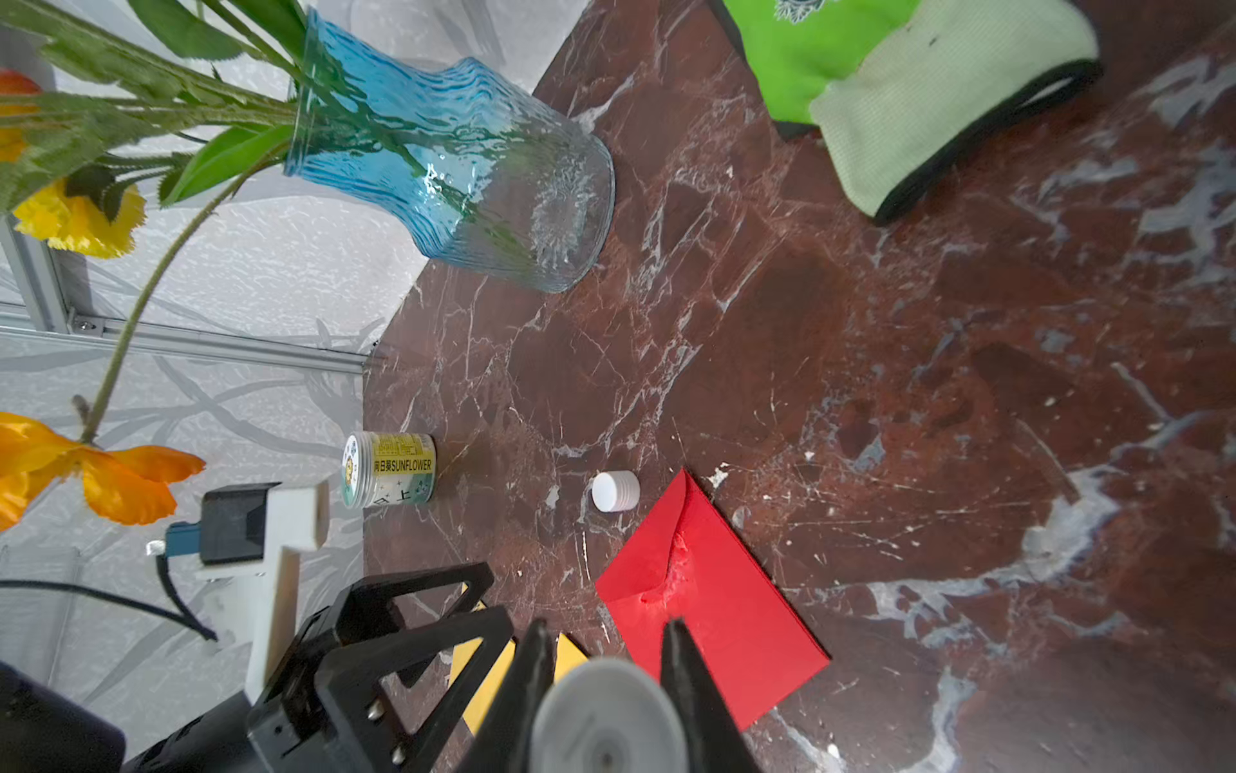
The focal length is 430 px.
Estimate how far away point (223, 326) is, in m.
0.711
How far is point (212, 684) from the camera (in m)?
0.603
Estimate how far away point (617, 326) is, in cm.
31.7
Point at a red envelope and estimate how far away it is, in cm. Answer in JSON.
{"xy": [684, 570], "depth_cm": 25.0}
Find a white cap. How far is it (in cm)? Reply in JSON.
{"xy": [615, 487], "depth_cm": 27.3}
